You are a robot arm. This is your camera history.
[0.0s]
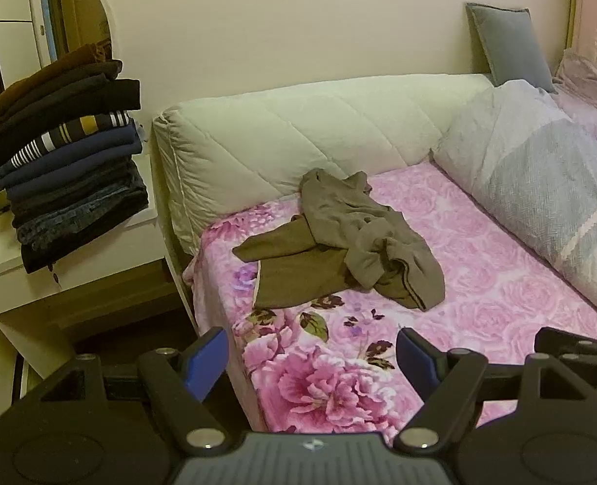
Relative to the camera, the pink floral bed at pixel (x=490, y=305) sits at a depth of 0.671m.
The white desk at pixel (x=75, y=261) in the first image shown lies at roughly 0.748m from the camera.
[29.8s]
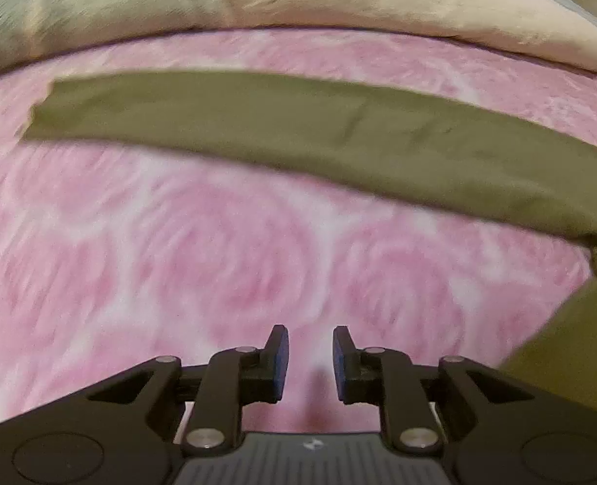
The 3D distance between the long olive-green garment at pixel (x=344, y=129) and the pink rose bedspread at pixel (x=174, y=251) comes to 0.181m.
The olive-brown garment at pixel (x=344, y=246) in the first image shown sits 0.798m from the camera.
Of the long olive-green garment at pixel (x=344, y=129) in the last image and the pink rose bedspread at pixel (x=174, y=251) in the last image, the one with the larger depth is the long olive-green garment.
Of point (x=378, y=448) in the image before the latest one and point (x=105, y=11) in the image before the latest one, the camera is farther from point (x=105, y=11) in the image before the latest one.
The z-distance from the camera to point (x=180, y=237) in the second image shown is 0.233m.
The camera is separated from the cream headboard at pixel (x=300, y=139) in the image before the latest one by 0.952m.
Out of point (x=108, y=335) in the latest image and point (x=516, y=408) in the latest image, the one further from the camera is point (x=108, y=335) in the latest image.
